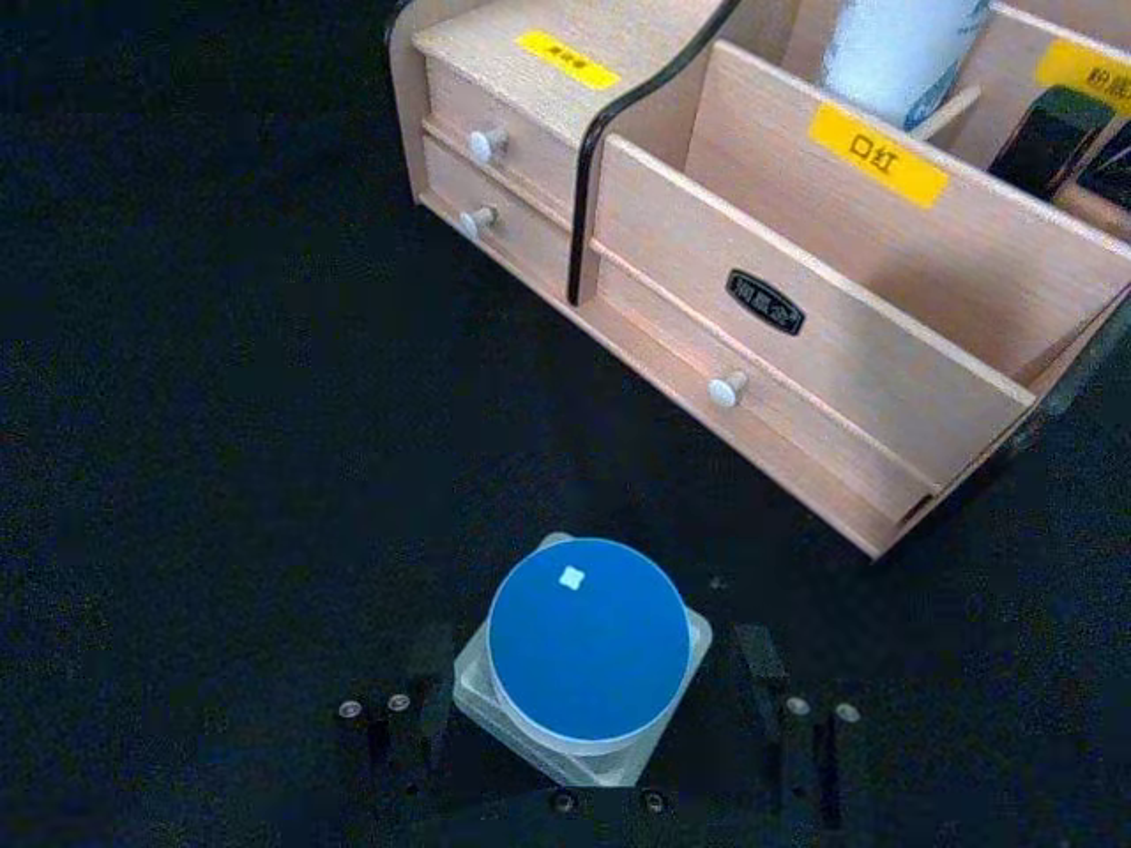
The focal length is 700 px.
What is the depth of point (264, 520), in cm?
25.4
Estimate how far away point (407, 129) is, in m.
0.318
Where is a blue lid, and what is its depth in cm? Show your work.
Location: (587, 626)
Edges: (488, 640), (690, 640)
Size in the image = 690 - 488 = 202 px
True size: about 5.1 cm
Depth = focal length * true size / size in the image = 700 * 5.1 / 202 = 17.7 cm
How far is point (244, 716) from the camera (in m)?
0.217
